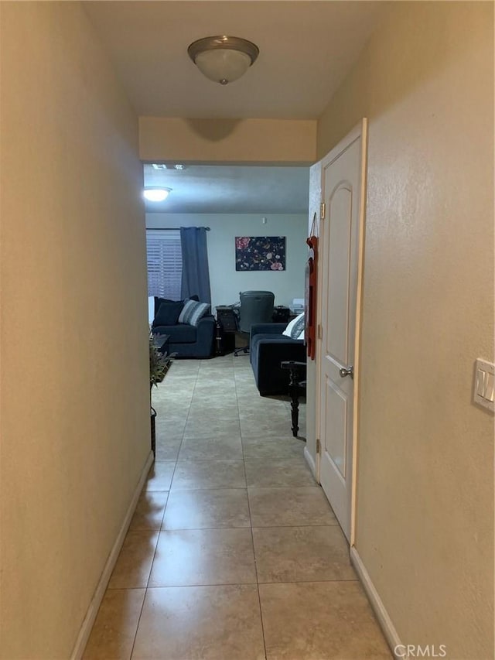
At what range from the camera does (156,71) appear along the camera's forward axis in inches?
83.8

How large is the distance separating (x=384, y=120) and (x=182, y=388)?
4.06 m

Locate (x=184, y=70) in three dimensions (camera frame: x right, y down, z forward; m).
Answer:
(-0.30, -1.22, 2.12)

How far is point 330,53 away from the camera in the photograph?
1.95 metres

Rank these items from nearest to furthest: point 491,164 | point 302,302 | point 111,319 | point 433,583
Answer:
1. point 491,164
2. point 433,583
3. point 111,319
4. point 302,302

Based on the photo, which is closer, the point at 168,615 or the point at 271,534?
the point at 168,615

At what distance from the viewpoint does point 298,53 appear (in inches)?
77.5

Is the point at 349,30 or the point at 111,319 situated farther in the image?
the point at 111,319

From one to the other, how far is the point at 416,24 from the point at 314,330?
1.76m

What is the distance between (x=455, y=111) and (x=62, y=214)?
1172 mm

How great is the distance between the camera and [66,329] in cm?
147

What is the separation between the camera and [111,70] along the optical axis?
2059 millimetres

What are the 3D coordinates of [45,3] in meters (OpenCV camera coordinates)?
(-0.58, -0.94, 1.29)

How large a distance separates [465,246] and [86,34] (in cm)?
154

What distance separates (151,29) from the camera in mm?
1767

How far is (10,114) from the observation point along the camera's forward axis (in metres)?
1.08

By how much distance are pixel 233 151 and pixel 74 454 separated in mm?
2033

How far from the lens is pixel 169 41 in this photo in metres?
1.85

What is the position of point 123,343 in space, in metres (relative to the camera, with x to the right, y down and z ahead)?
(-0.65, 0.07, 2.35)

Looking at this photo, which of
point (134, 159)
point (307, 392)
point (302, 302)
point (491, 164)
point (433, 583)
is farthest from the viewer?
point (302, 302)

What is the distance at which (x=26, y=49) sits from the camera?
1172 mm

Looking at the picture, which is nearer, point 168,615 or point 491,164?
point 491,164

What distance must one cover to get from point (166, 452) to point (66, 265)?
2245 millimetres
